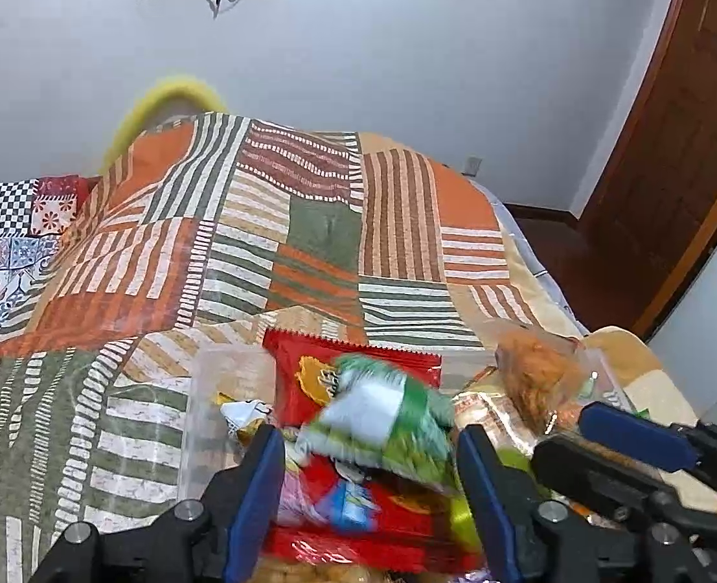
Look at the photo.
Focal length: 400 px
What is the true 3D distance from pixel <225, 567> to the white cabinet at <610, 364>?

There isn't a white cabinet in this view.

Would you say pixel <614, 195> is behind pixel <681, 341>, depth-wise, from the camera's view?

yep

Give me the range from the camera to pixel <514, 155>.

Somewhere near 68.8 inches.

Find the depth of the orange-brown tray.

This image doesn't seem to have an orange-brown tray in it.

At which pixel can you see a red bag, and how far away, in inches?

<287, 376>, 6.0 inches

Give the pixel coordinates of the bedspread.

<307, 225>

